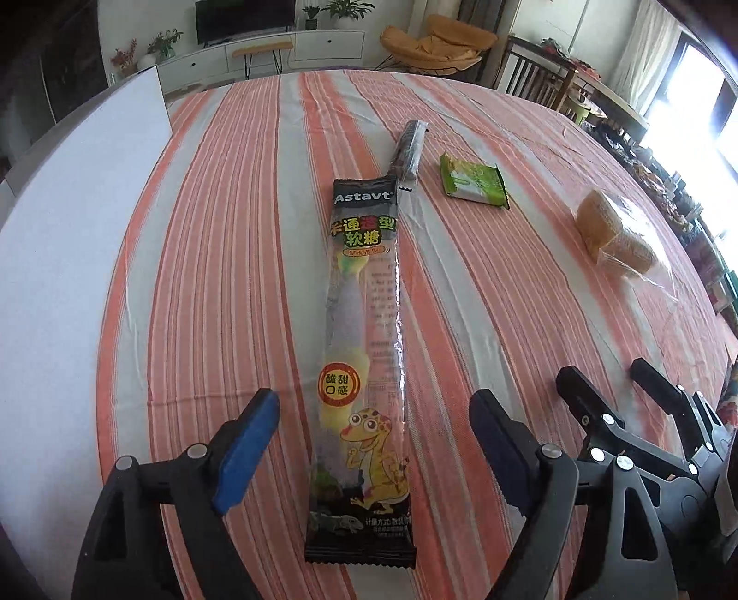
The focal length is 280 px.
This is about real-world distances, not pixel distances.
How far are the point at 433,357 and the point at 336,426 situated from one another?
60 mm

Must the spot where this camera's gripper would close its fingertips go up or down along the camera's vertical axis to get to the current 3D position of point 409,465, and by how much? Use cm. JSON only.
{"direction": "down", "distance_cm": 3.1}

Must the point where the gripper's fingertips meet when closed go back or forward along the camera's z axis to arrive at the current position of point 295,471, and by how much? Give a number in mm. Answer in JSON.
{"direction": "back", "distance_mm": 25}

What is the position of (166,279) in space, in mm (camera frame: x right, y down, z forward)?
(-125, -22, 138)

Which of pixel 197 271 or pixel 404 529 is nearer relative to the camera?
pixel 404 529

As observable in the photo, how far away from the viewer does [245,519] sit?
0.091 meters

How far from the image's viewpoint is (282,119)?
0.237m

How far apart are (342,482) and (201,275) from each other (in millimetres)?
133

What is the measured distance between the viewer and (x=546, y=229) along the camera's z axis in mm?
201

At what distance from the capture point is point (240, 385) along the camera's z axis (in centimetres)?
11.9

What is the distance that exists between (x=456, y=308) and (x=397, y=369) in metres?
0.056

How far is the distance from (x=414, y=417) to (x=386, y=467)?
32 mm

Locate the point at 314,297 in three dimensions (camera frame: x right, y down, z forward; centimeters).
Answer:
(-3.0, -1.0, 14.5)

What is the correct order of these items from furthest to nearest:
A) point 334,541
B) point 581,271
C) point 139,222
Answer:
point 581,271, point 139,222, point 334,541

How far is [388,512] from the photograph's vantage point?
0.083 metres

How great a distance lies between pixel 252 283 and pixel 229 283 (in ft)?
0.045

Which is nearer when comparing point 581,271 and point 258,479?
point 258,479

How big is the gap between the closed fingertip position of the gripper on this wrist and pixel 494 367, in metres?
0.065

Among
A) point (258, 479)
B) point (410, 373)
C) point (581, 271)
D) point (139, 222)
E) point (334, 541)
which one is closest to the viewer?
point (334, 541)

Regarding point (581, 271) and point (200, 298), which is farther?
point (581, 271)

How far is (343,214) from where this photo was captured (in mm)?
158

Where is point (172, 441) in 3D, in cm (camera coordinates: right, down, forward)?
(-9.6, 5.9, 10.1)

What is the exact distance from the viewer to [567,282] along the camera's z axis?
0.175m

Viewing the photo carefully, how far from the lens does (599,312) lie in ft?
0.552

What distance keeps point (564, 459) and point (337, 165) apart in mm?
229

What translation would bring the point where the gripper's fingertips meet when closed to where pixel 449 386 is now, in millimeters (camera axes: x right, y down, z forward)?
(37, -1, 1)

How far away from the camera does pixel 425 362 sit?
13.6 centimetres
